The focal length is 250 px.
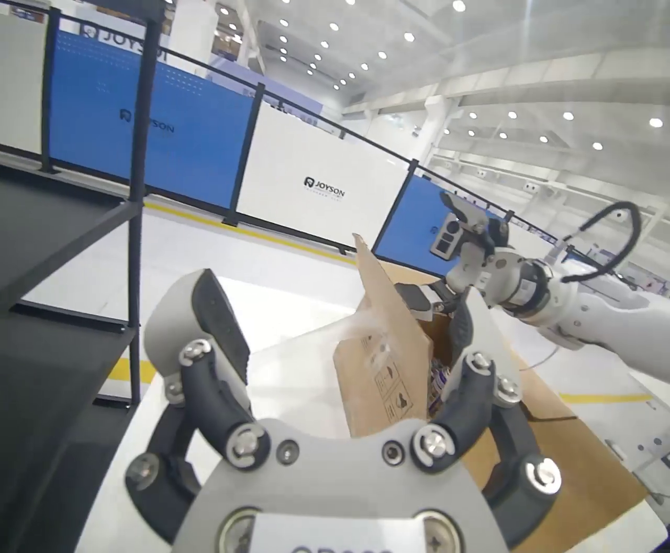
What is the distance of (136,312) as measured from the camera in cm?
62.0

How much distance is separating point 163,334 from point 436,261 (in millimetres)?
3274

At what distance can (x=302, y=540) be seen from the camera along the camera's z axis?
0.145ft

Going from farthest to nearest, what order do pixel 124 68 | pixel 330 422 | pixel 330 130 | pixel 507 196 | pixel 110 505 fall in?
pixel 507 196, pixel 330 130, pixel 124 68, pixel 330 422, pixel 110 505

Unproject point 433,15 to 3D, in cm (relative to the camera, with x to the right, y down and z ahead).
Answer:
(180.1, -518.5, 458.2)

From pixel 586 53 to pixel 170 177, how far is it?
7064mm

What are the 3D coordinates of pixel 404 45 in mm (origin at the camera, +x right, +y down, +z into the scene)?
(1370, -5169, 5312)

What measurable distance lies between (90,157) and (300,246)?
1.853 meters

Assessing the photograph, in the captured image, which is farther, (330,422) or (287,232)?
(287,232)

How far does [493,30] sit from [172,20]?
5.689 m

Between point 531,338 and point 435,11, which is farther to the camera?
point 435,11

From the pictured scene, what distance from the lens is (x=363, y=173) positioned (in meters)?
2.388

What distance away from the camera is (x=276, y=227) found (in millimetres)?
2479

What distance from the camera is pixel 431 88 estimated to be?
6.167m

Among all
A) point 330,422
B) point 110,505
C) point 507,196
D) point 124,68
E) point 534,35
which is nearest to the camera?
point 110,505

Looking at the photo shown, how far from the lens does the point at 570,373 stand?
2531 mm

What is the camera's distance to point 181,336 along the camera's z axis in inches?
3.11

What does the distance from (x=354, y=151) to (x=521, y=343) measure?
8.855 ft

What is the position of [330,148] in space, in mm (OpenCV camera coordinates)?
(-105, -1142, 2220)

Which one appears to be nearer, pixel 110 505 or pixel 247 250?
pixel 110 505

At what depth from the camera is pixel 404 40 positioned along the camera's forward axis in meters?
5.187

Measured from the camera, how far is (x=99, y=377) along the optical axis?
51.7 centimetres

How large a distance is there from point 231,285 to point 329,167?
2.018 metres
